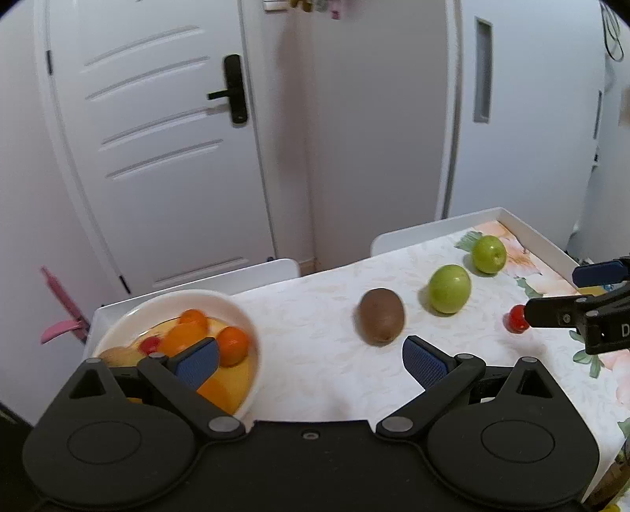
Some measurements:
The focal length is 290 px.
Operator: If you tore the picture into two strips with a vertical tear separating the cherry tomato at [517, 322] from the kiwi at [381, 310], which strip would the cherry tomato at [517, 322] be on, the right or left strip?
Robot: right
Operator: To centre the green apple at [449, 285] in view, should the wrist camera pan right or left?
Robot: right
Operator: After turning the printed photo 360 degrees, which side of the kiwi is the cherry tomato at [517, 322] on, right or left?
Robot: right
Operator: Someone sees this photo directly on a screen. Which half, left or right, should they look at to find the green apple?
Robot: right
